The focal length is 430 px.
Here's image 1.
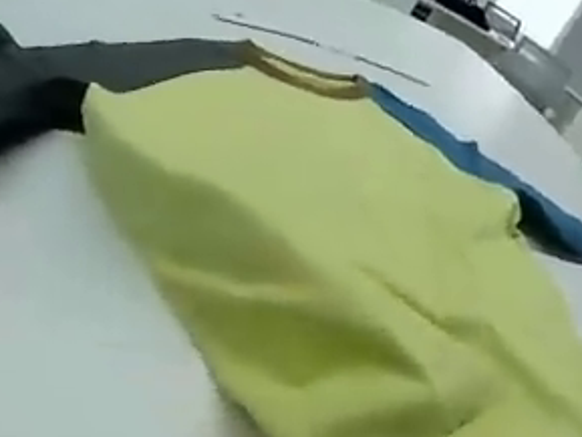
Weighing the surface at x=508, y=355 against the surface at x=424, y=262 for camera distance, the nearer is the surface at x=508, y=355.
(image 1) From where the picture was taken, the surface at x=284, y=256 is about 16 centimetres away.
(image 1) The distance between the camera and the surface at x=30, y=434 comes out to 11 centimetres.
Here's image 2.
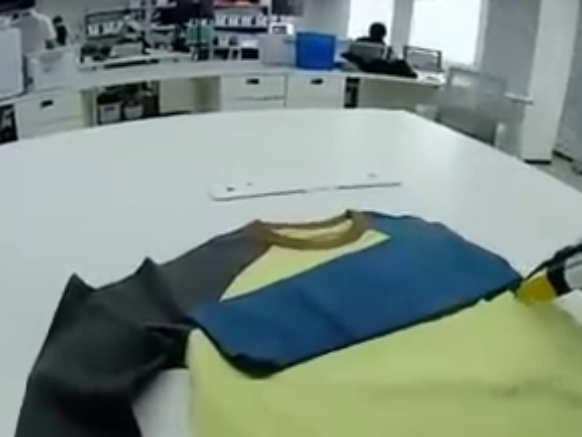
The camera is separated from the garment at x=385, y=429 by 23 centimetres.
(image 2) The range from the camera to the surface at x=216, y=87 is 247 centimetres.
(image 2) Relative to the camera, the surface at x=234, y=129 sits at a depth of 93 centimetres.
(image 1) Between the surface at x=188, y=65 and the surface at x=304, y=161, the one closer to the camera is the surface at x=304, y=161.
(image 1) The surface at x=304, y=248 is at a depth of 17 centimetres.
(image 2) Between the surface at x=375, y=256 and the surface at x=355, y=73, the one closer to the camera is the surface at x=375, y=256.
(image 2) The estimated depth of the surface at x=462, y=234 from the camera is 50 centimetres.
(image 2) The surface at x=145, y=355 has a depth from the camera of 27 centimetres.
